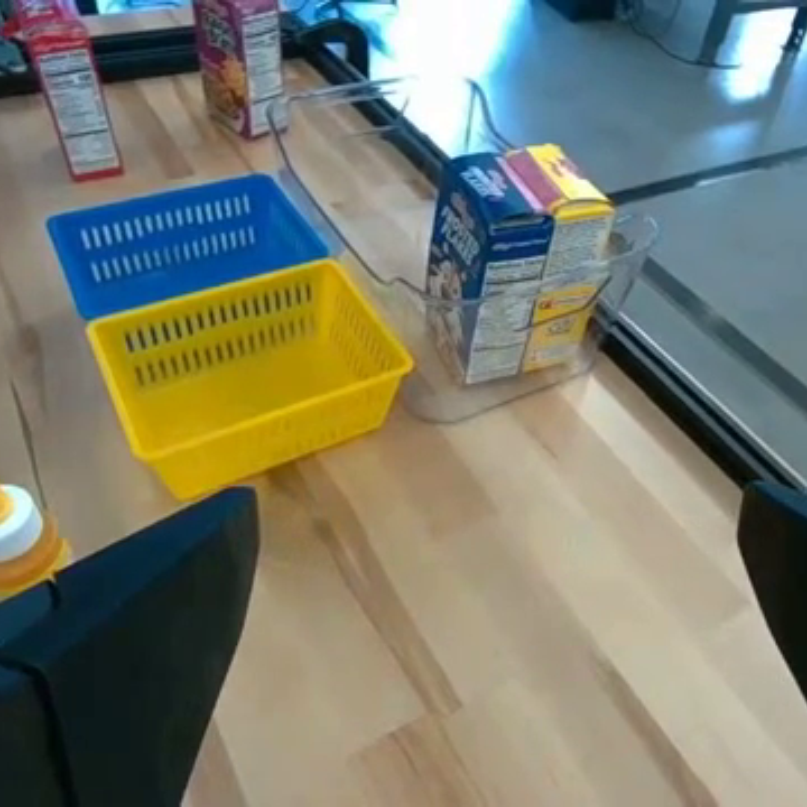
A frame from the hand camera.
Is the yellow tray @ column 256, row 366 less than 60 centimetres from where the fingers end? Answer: yes
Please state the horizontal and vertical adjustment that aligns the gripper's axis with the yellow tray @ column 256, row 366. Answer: 13.3 centimetres left and 8.7 centimetres down
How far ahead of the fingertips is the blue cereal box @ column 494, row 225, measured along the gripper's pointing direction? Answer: 29.8 centimetres
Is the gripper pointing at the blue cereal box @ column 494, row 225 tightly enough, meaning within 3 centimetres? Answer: yes
